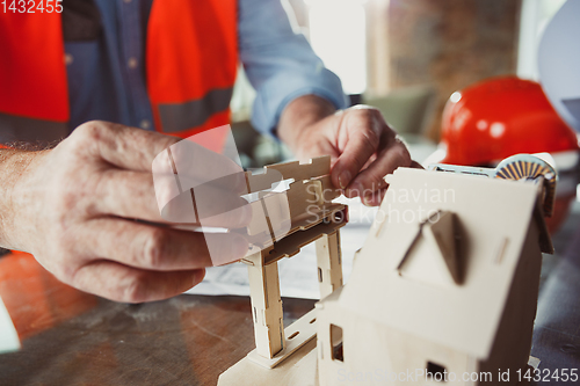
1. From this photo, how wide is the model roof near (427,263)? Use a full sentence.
The width across the model roof near (427,263) works out to 104 millimeters.
